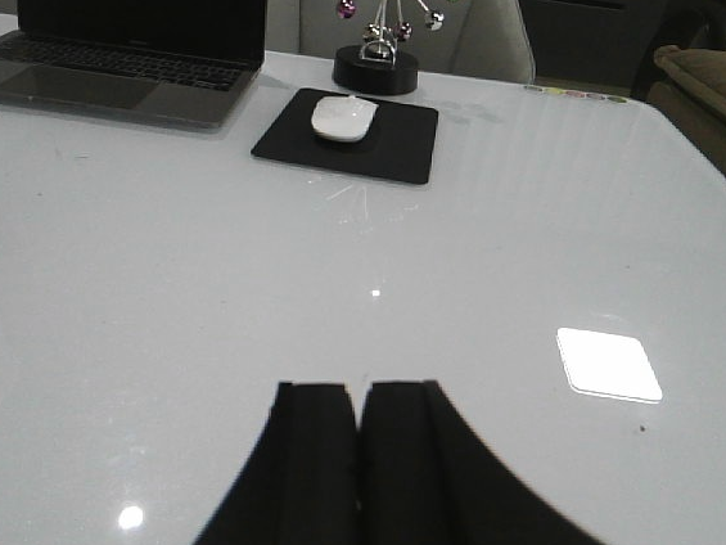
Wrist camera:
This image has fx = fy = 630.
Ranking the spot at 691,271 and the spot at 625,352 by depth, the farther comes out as the spot at 691,271.
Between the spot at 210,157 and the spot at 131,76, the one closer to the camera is the spot at 210,157.
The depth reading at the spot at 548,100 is 0.819m.
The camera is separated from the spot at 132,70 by 0.690m.
